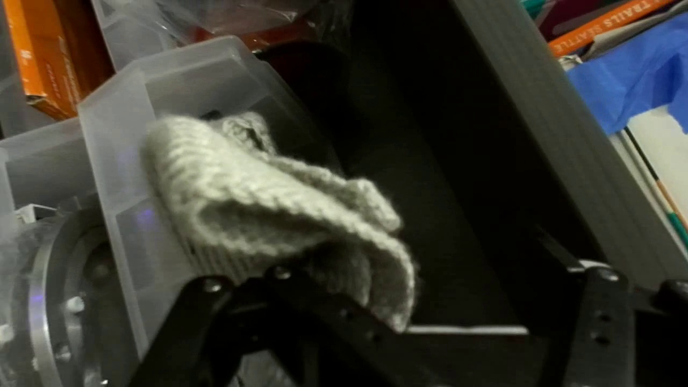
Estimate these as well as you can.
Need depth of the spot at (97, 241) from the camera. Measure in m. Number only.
0.281
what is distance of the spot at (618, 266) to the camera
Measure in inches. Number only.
5.8
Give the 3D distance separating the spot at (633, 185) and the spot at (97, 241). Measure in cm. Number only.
31.7
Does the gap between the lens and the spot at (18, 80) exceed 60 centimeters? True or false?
False.
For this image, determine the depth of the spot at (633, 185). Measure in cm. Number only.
15.1
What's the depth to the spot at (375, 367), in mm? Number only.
74
